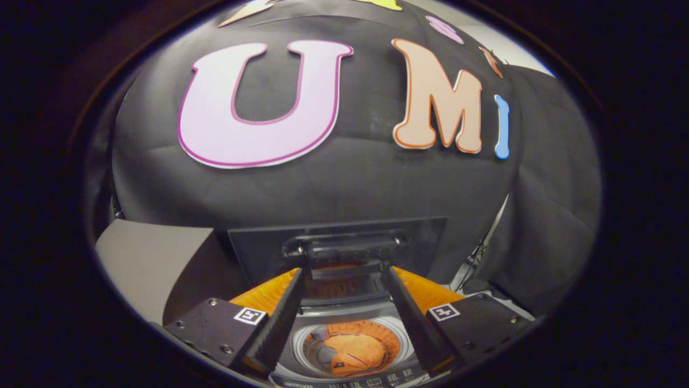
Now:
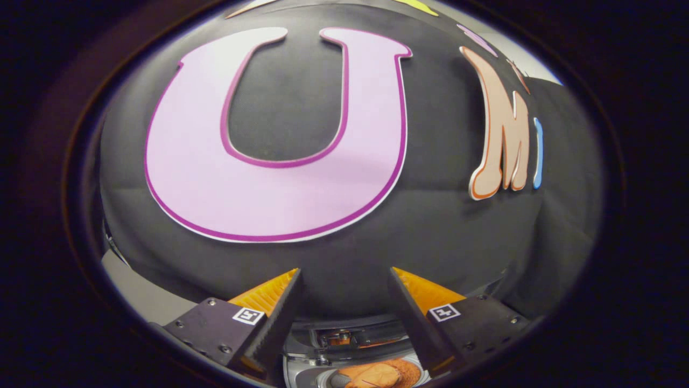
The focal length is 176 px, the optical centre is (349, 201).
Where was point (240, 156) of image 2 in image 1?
[241, 122]
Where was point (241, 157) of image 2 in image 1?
[242, 122]
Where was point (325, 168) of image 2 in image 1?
[287, 126]
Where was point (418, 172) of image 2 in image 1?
[348, 127]
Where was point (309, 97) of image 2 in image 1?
[279, 89]
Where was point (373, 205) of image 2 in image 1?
[314, 144]
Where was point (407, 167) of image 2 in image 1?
[340, 123]
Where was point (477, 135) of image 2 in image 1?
[407, 102]
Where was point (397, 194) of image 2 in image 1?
[334, 139]
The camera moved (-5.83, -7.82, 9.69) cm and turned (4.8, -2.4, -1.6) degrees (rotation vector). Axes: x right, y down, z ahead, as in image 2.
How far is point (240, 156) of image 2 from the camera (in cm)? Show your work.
Same point in image 1: (241, 122)
Lens distortion: too large to triangulate
Estimated depth ≈ 12.0 cm
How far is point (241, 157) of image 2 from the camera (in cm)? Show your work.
Same point in image 1: (242, 122)
Lens distortion: too large to triangulate
Estimated depth ≈ 12.0 cm
